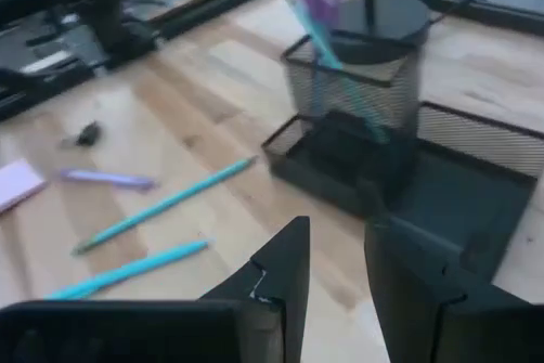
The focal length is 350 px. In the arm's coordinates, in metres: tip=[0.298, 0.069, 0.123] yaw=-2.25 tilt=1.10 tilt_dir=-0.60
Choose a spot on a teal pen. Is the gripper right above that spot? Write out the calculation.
Teal pen: pixel (196, 247)
Where the gripper would land: (358, 357)
Offset right in the image ≈ -0.124 m
Offset up in the image ≈ 0.087 m
Image right, in the arm's axes = (cos(yaw), sin(yaw)) = (cos(-2.25), sin(-2.25)) = (-0.628, -0.778)
Image up, in the arm's axes = (-sin(yaw), cos(yaw)) = (0.778, -0.628)
Move = offset right × image right + offset up × image up = -0.124 × (-0.628, -0.778) + 0.087 × (0.778, -0.628) = (0.146, 0.042) m
New position = tip + move = (0.298, 0.069) + (0.146, 0.042) = (0.444, 0.111) m
Length of the move = √(0.146² + 0.042²) = 0.152 m
Lined up (within 0.02 m)? 0.152 ≥ 0.02, so no
